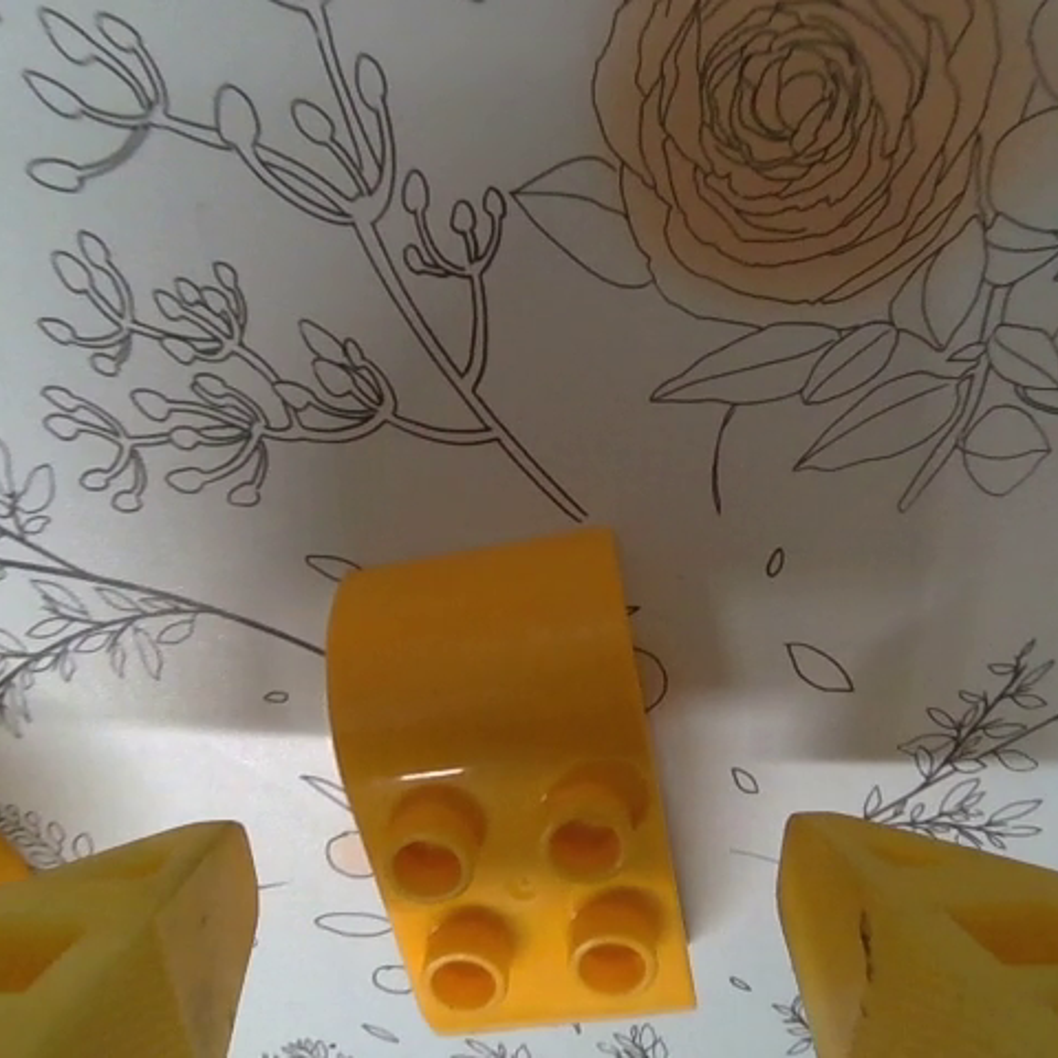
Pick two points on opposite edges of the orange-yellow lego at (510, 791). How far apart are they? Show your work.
Physical size ≈ 3.1 cm
Endpoints: (357, 819), (652, 766)
Size in the image = √((652 − 357)² + (819 − 766)²) = 300 px
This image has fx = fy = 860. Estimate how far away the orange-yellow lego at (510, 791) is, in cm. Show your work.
Distance from the camera = focal length × physical size ÷ size in the image = 860 × 3.1 ÷ 300 = 8.9 cm
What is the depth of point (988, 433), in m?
0.090
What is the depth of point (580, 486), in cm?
9.5
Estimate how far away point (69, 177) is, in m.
0.086
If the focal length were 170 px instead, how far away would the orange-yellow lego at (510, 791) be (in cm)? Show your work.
Distance from the camera = focal length × physical size ÷ size in the image = 170 × 3.1 ÷ 300 = 1.8 cm
